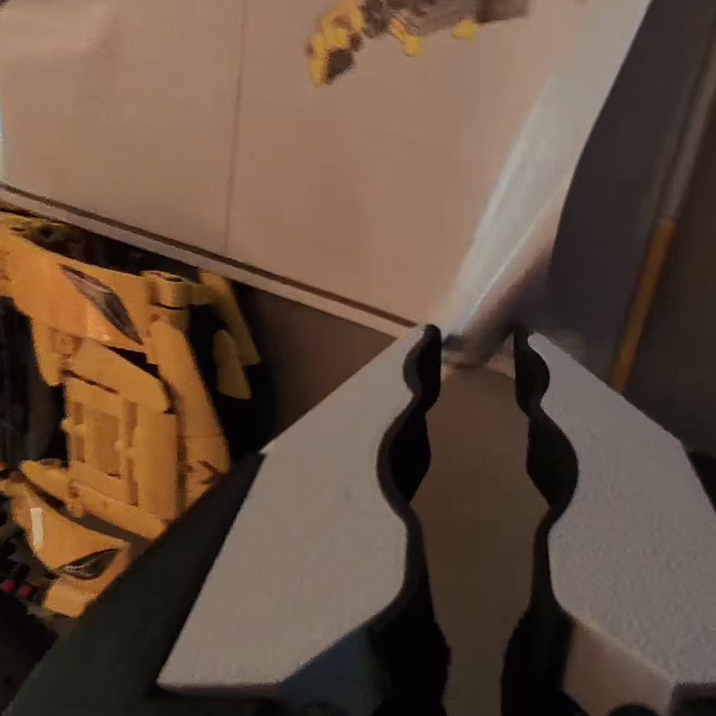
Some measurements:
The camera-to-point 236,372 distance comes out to 22.1 cm.
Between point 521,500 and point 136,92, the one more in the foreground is point 521,500.
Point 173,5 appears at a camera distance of 21.4 cm.
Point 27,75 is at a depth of 25.7 cm.
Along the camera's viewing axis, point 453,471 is 18.3 cm out.
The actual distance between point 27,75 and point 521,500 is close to 23.1 cm.
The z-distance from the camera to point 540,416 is 9.9 cm.
